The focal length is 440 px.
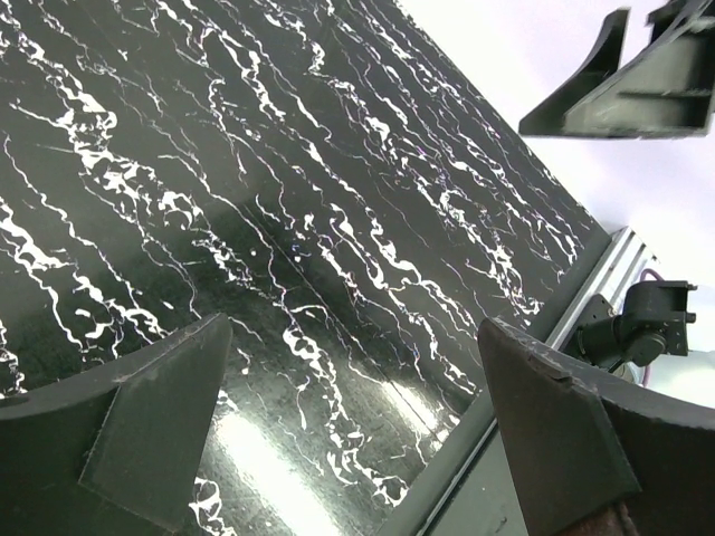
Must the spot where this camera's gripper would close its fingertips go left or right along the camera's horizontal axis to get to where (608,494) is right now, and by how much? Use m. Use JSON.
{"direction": "right", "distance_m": 0.044}

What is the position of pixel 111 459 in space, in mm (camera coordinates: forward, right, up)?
(80, -46, -35)

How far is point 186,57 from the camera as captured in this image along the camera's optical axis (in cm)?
53.4

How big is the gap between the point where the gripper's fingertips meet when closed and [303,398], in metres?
0.30

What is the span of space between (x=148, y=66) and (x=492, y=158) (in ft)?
1.68

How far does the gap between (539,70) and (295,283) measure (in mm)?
583

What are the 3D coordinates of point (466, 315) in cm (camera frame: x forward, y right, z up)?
(55.6, 13.7, -5.5)

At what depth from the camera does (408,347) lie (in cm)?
50.0

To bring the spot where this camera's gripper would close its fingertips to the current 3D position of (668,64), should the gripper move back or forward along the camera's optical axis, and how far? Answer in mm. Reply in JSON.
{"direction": "forward", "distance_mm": 114}

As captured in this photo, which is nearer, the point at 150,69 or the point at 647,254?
the point at 150,69

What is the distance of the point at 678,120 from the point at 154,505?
336 mm

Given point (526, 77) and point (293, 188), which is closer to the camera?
point (293, 188)

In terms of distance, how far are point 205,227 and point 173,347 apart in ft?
1.22

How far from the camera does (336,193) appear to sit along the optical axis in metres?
0.55

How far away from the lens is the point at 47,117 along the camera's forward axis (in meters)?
0.43

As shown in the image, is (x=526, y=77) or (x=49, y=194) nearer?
(x=49, y=194)

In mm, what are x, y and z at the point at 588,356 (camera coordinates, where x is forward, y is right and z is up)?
(592, 313, -116)

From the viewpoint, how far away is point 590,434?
79 millimetres

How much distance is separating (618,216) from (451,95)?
0.39m

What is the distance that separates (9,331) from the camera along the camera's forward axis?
0.35m

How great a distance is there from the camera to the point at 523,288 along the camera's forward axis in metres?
0.62

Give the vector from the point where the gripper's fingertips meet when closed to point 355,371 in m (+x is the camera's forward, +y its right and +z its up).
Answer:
(0.313, -0.002, -0.086)

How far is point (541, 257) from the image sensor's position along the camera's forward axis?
66.4 cm

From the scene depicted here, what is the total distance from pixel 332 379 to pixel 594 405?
386mm

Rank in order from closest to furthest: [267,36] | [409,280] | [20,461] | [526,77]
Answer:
[20,461] < [409,280] < [267,36] < [526,77]

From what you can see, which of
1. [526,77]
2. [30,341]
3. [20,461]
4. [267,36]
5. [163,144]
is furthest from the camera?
[526,77]

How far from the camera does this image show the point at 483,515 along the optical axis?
1.491 feet
